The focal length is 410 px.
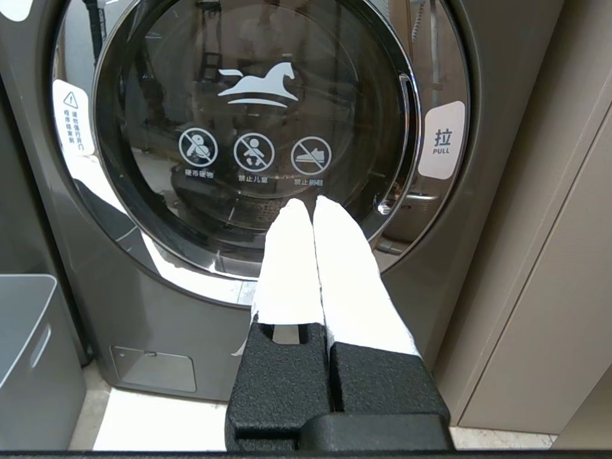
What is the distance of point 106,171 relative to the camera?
1.802ft

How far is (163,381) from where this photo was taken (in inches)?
32.07

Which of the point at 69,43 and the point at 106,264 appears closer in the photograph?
the point at 69,43

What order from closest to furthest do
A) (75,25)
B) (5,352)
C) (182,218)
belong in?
1. (75,25)
2. (182,218)
3. (5,352)

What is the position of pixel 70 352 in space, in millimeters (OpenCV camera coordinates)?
(-442, 230, 735)

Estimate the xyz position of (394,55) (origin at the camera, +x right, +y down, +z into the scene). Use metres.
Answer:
(0.100, -0.201, 0.484)

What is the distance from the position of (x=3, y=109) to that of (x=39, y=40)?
0.166m

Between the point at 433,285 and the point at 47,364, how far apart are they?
64.3cm

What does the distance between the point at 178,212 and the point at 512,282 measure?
51.2 centimetres

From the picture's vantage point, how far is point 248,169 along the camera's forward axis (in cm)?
55.8

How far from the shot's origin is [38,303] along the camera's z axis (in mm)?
721

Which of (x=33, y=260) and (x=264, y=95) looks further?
(x=33, y=260)

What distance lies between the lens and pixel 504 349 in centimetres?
71.3

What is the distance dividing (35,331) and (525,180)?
74.9 cm

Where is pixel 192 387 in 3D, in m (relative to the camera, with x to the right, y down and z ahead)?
(-0.231, 0.321, 0.816)

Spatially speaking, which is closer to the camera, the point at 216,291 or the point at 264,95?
the point at 264,95

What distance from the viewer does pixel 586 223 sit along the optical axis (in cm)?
57.2

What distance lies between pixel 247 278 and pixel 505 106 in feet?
1.373

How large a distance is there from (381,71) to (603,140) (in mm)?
276

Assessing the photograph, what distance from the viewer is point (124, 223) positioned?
0.593 metres

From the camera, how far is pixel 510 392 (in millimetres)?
769

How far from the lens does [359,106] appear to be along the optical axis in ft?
1.710

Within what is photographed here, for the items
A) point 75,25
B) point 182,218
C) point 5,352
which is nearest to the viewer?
point 75,25
